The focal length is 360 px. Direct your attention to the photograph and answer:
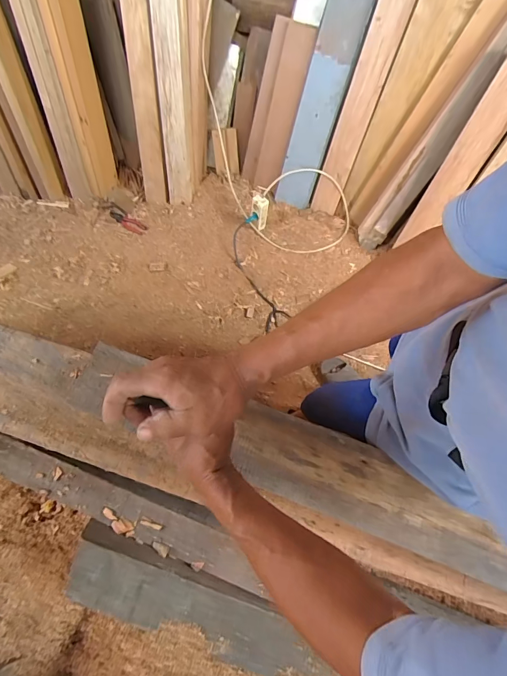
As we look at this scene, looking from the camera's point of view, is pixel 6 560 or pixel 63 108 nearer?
pixel 6 560

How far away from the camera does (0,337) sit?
2.216 feet

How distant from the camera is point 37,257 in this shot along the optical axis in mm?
1411

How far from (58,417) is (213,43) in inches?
52.29

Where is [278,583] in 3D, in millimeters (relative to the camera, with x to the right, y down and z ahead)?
(23, 220, 320)

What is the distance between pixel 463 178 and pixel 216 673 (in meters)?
1.413

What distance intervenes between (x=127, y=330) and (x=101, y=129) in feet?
2.456

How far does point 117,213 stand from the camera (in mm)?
1460

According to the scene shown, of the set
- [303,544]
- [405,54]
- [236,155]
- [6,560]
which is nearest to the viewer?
[303,544]

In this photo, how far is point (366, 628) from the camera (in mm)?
288

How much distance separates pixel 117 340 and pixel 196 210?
0.620 metres

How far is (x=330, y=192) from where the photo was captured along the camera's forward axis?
4.689 feet

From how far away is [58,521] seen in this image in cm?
88.2

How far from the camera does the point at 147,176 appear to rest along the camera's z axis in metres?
1.439

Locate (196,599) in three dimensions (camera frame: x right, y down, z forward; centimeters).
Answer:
(-10.6, 48.6, 66.4)

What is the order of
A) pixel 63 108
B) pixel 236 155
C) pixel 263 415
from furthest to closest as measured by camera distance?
pixel 236 155, pixel 63 108, pixel 263 415

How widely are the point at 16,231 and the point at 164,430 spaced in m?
1.500

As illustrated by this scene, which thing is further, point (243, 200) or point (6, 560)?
point (243, 200)

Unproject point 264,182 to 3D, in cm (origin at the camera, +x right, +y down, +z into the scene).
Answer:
(5.3, -71.5, 164.4)

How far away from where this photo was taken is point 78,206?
1.483m

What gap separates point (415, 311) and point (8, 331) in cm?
71.3

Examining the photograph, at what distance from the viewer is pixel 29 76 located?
114.6 cm

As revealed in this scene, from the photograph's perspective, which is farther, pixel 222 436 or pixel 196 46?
pixel 196 46
